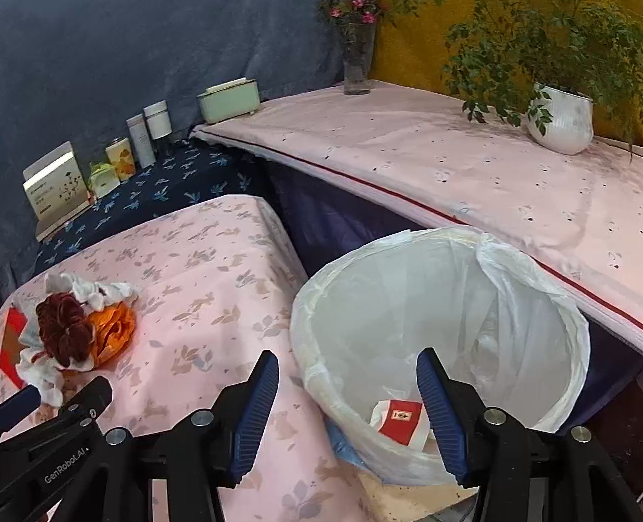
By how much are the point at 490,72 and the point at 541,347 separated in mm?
526

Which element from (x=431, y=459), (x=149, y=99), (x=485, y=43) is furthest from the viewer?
(x=149, y=99)

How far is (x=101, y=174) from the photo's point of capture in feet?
2.566

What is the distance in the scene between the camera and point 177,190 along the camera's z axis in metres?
0.732

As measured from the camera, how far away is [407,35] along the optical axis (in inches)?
33.98

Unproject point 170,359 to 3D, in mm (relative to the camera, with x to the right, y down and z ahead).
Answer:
(-148, 91, 263)

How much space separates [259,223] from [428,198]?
0.237 meters

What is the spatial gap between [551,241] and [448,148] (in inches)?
11.38

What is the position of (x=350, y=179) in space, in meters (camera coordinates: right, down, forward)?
(0.041, -0.121, 0.446)

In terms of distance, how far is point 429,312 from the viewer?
0.381m

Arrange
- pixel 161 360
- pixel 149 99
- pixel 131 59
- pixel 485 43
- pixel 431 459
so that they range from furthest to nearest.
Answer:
pixel 149 99 → pixel 131 59 → pixel 485 43 → pixel 161 360 → pixel 431 459

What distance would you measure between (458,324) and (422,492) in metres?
0.242

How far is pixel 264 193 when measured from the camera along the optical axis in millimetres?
917

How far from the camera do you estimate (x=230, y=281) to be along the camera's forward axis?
332 millimetres

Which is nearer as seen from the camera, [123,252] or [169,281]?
[169,281]

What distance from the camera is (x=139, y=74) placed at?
30.11 inches

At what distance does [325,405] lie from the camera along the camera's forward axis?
0.645ft

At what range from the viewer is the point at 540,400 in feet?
0.721

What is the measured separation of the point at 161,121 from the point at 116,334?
90.9 cm

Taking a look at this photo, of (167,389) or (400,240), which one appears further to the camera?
(400,240)

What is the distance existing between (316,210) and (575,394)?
75.0 cm

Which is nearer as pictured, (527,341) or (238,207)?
(527,341)

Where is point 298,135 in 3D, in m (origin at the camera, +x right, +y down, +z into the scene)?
(-0.049, -0.249, 0.581)
